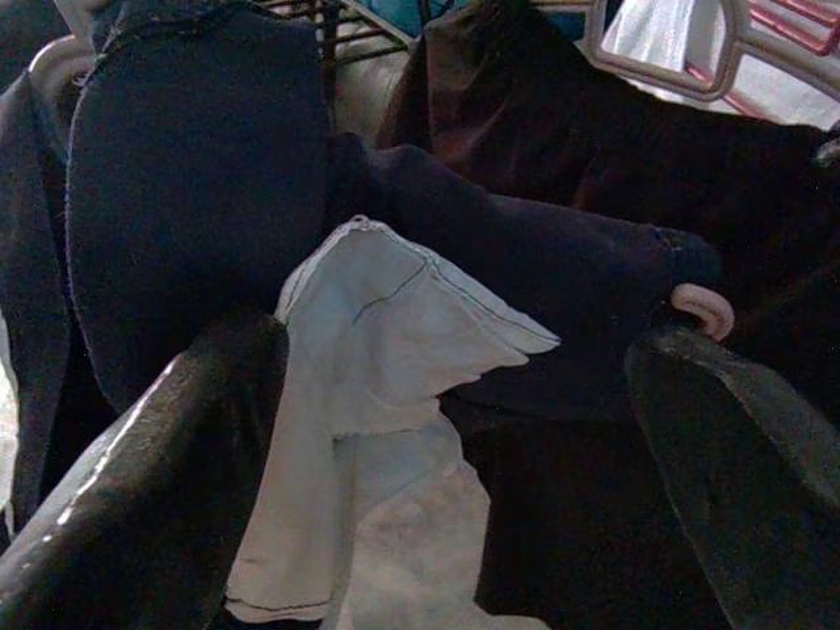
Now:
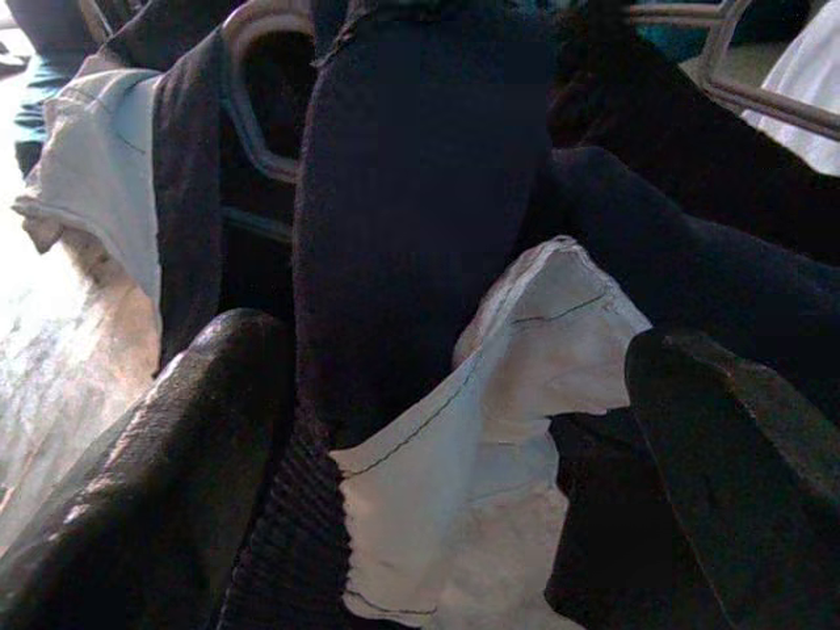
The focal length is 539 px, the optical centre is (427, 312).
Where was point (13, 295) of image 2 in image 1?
out of view
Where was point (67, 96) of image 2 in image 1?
out of view
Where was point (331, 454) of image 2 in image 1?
hidden
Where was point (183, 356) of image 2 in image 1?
on the gripper
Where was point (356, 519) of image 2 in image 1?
hidden
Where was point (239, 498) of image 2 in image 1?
on the gripper
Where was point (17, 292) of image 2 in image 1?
out of view
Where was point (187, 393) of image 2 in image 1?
on the gripper
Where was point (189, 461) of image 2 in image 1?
on the gripper
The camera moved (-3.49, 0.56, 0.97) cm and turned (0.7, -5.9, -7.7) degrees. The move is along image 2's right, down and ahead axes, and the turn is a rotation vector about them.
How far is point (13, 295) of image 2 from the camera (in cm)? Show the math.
In image 1: out of view, so can't triangulate
Depth by eye: about 110.4 cm
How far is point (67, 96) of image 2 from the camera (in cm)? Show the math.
In image 1: out of view, so can't triangulate
Depth by eye: about 18.6 cm
